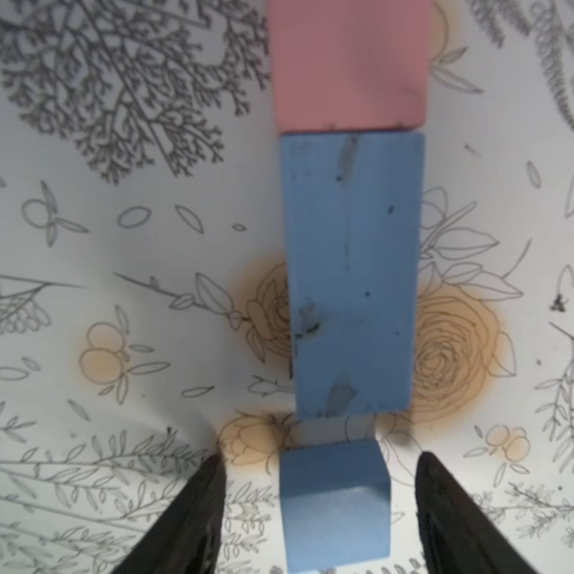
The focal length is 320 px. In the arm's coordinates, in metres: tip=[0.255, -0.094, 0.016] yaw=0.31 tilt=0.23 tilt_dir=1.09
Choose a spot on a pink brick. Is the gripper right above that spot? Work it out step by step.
Pink brick: pixel (349, 65)
Spot straight below the gripper: (316, 467)
Offset right in the picture ≈ 0.004 m
Offset up in the picture ≈ 0.094 m
Picture right, in the arm's axes = (cos(yaw), sin(yaw)) = (cos(0.31), sin(0.31)) = (0.952, 0.305)
Picture up, in the arm's axes = (-sin(yaw), cos(yaw)) = (-0.305, 0.952)
Move = offset right × picture right + offset up × picture up = 0.004 × (0.952, 0.305) + 0.094 × (-0.305, 0.952) = (-0.025, 0.091) m
Target = tip + move = (0.255, -0.094) + (-0.025, 0.091) = (0.230, -0.003) m
Length of the move = √((-0.025)² + 0.091²) = 0.094 m
Lined up (within 0.02 m)? 0.094 ≥ 0.02, so no
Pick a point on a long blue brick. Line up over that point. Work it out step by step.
Long blue brick: pixel (352, 278)
Spot straight below the gripper: (316, 467)
Offset right in the picture ≈ 0.006 m
Offset up in the picture ≈ 0.057 m
Picture right, in the arm's axes = (cos(yaw), sin(yaw)) = (cos(0.31), sin(0.31)) = (0.952, 0.305)
Picture up, in the arm's axes = (-sin(yaw), cos(yaw)) = (-0.305, 0.952)
Move = offset right × picture right + offset up × picture up = 0.006 × (0.952, 0.305) + 0.057 × (-0.305, 0.952) = (-0.012, 0.056) m
Target = tip + move = (0.255, -0.094) + (-0.012, 0.056) = (0.243, -0.038) m
Length of the move = √((-0.012)² + 0.056²) = 0.057 m
Lined up already (within 0.02 m)? 0.057 ≥ 0.02, so no
